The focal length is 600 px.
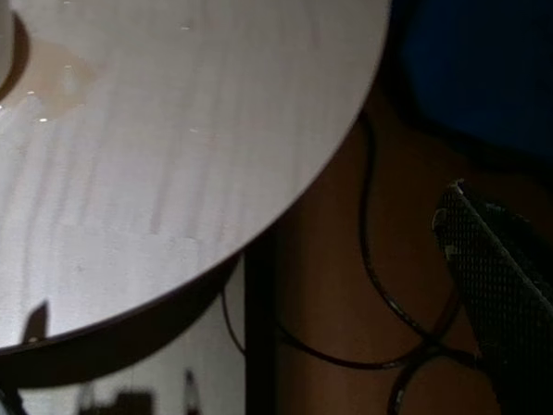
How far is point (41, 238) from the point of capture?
0.938 feet

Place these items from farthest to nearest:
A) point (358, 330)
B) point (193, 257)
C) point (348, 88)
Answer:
point (358, 330) → point (348, 88) → point (193, 257)

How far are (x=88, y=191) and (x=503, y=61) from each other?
0.592 m

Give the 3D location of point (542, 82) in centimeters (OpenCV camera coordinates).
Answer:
(30.4, -14.5, 76.7)

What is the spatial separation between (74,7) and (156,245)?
0.155 meters

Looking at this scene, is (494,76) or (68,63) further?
(494,76)

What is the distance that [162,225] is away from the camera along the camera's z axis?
307 millimetres

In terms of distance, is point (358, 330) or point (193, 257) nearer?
point (193, 257)

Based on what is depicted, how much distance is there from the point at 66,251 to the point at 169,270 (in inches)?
2.10

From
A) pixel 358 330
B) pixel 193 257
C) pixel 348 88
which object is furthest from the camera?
pixel 358 330

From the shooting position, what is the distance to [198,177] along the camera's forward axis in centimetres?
32.3

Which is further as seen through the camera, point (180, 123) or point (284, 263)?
point (284, 263)

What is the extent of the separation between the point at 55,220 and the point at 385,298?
1.527 feet

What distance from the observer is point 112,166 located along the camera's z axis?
312 mm

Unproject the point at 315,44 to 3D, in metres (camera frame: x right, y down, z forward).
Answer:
(0.022, -0.099, 0.377)

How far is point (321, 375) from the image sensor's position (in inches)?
24.58

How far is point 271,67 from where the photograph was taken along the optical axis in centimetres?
36.3

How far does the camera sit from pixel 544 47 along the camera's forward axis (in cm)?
76.5

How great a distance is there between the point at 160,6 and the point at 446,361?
486 mm

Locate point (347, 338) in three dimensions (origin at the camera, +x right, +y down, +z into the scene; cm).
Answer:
(7.2, 14.0, 65.6)

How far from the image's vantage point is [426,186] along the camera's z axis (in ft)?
2.480

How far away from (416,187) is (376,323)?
179mm

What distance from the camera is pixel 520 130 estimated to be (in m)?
0.763
